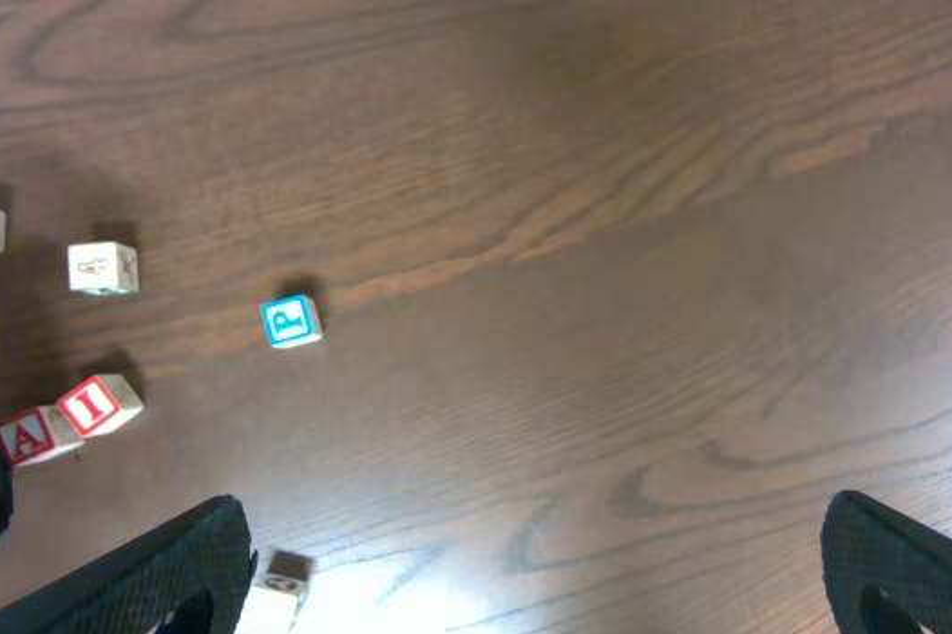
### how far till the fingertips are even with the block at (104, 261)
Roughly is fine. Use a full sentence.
To be level with the block at (104, 261), the gripper must still advance 30 cm.

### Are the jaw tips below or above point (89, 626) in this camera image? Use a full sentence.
The jaw tips appear above point (89, 626) in the camera image.

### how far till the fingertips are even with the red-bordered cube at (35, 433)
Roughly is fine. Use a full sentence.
To be level with the red-bordered cube at (35, 433), the gripper must still advance 24 cm.

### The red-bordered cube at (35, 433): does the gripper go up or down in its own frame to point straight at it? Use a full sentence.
To aim directly at the red-bordered cube at (35, 433), the end effector must shift, in its own frame, down.

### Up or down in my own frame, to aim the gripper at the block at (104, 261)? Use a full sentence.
In the gripper frame, pointing straight at the block at (104, 261) requires the gripper to move down.

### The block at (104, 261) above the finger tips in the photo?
Yes.

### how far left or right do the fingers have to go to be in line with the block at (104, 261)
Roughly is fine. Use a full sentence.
To be in line with the block at (104, 261), the fingertips should slide 29 cm left.

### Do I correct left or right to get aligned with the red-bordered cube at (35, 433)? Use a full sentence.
The red-bordered cube at (35, 433) lies to the gripper's left.

